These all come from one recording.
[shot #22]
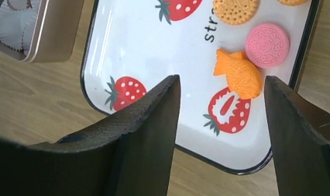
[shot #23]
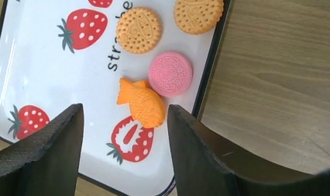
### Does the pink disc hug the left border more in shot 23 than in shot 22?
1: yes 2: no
1

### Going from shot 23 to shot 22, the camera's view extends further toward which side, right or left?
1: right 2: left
2

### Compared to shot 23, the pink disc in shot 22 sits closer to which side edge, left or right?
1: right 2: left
1

